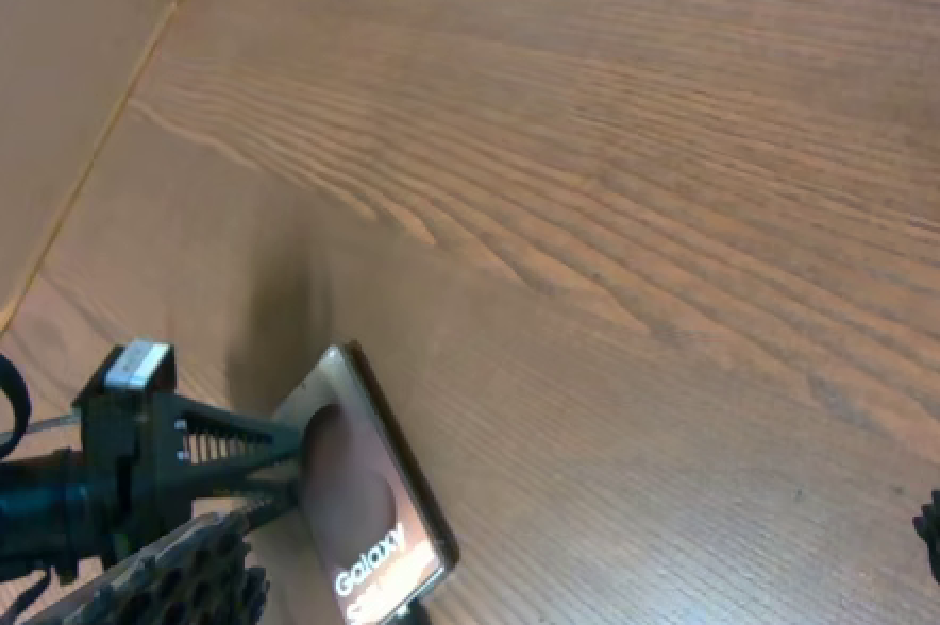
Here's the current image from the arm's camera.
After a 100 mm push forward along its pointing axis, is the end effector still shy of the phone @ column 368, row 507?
Yes.
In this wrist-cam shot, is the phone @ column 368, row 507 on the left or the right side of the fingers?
Left!
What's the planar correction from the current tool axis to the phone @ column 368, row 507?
111 mm left and 194 mm down.
